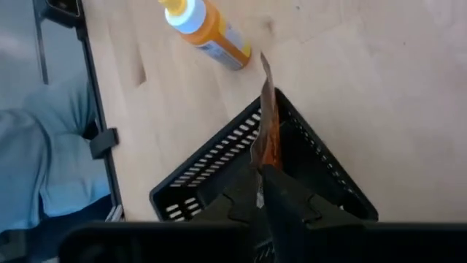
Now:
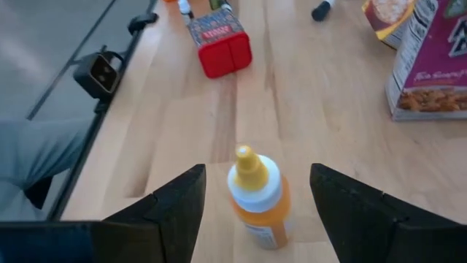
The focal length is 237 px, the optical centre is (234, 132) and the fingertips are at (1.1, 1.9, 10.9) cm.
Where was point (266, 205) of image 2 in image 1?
[196, 21]
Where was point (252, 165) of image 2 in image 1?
out of view
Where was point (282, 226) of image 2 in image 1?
[223, 36]
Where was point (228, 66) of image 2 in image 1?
out of view
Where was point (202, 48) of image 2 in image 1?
out of view
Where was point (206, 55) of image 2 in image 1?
out of view
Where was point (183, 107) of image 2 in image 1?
out of view
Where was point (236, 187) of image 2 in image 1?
[171, 17]
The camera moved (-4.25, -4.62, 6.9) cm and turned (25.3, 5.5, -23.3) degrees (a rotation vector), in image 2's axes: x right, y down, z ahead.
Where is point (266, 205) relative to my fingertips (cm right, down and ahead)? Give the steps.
In image 1: (196, 21)
Lens distortion: small
Without the rotation = (196, 21) rotated by (-25.3, -5.5, 23.3) degrees = (201, 120)
Parallax in y = 120 - 205 = -85 px
Pixels from centre = 120 - 132 = -12 px
Depth = (focal length * move down - pixels from centre * move ahead) / parallax = (237 * (-4.62) - (-12) * 6.9) / (-85) = (-1094.94 - (-82.8)) / (-85) = -1012.14 / (-85) = 11.9 cm
Right of the camera = (x - centre x) * depth / focal length = (266 - 234) * 11.9 / 237 = 1.6 cm
Down from the camera = (y - centre y) * depth / focal length = (205 - 132) * 11.9 / 237 = 3.7 cm
From the fingertips = (right, down, depth) - fingertips = (1.6, 3.7, 11.9) - (1.1, 1.9, 10.9) = (0.5, 1.8, 1.0) cm
If I closed now, would that point be between the fingertips? no
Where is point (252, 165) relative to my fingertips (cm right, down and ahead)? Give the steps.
In image 1: out of view, so can't triangulate
Estimated depth: about 10.5 cm
Right of the camera = (x - centre x) * depth / focal length = (252 - 234) * 10.5 / 237 = 0.8 cm
Down from the camera = (y - centre y) * depth / focal length = (165 - 132) * 10.5 / 237 = 1.5 cm
From the fingertips = (right, down, depth) - fingertips = (0.8, 1.5, 10.5) - (1.1, 1.9, 10.9) = (-0.3, -0.4, -0.4) cm
If I closed now, would that point be between the fingertips? yes
